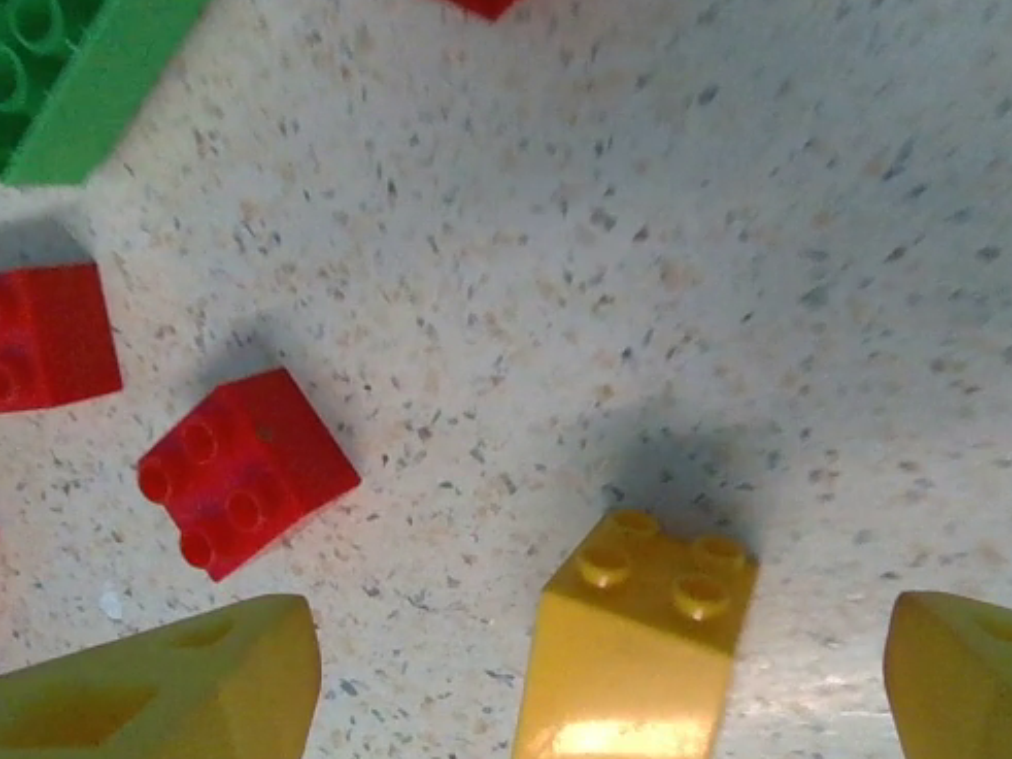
(1) How wide is the red two-stud brick at (252, 460), for grasping purposes?
Solution: In reality, the red two-stud brick at (252, 460) is 3.5 centimetres wide.
(2) Next: the red two-stud brick at (252, 460) or the yellow lego at (637, 628), which is closer to the camera?
Solution: Comparing the red two-stud brick at (252, 460) and the yellow lego at (637, 628), the smaller distance from the camera belongs to the yellow lego.
(3) What distance separates the yellow lego at (637, 628) from the red two-stud brick at (252, 460)?
Solution: From the yellow lego at (637, 628) to the red two-stud brick at (252, 460) it is 8.5 centimetres.
